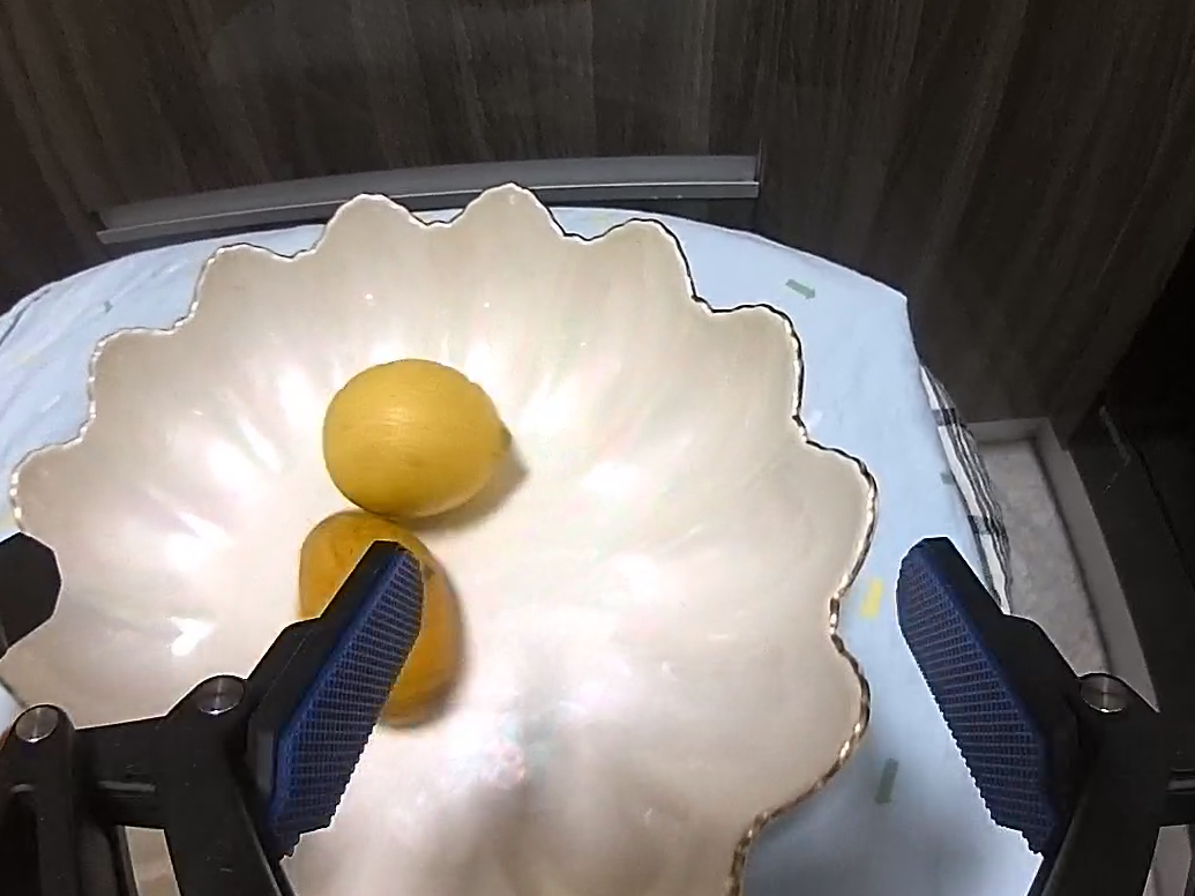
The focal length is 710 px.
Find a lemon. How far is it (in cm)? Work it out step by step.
Position in the image: (415, 435)
Edge pixels: (377, 366), (445, 511)
Size in pixels = √((445 - 377)² + (511 - 366)²) = 160 px
True size ≈ 5.3 cm
Depth = focal length · true size / size in pixels = 710 · 5.3 / 160 = 23.5 cm
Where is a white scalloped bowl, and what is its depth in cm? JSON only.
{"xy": [658, 686], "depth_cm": 20.3}
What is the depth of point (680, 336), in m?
0.248
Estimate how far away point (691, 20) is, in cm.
42.6
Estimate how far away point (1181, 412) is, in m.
0.536
